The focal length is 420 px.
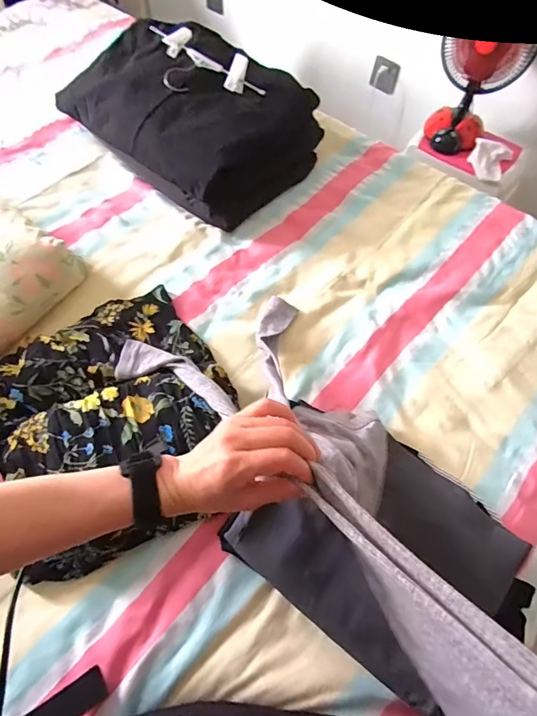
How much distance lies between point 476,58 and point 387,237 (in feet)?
2.141

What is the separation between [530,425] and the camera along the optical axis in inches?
23.85

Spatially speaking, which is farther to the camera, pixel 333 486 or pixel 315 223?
pixel 315 223

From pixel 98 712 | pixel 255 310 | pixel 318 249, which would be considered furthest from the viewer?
pixel 318 249

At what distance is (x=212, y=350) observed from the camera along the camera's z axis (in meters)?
0.657

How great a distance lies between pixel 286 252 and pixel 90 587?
59.5 centimetres

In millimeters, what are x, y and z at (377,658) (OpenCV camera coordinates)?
(114, 317, 442)

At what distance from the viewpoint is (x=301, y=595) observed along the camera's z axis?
1.558 ft

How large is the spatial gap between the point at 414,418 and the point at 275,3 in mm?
1788

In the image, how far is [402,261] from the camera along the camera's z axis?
2.452 ft

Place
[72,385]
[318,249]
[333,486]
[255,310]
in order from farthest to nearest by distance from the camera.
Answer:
[318,249], [255,310], [72,385], [333,486]

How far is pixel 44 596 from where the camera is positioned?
0.502 metres

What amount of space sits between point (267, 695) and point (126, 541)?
229 mm

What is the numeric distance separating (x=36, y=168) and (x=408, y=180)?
773 mm

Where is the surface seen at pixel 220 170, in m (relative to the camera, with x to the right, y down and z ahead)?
(-0.085, -0.333, 0.746)

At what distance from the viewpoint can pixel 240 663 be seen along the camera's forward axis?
46.3 centimetres

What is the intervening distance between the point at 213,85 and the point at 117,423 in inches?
25.64

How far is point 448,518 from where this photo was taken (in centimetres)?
51.9

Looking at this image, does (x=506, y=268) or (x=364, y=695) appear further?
(x=506, y=268)

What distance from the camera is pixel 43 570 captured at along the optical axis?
0.485 metres

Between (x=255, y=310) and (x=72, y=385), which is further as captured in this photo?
(x=255, y=310)

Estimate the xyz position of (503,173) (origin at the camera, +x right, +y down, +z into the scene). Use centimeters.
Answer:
(62.9, -49.5, 112.6)

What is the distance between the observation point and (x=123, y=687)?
45.2 centimetres
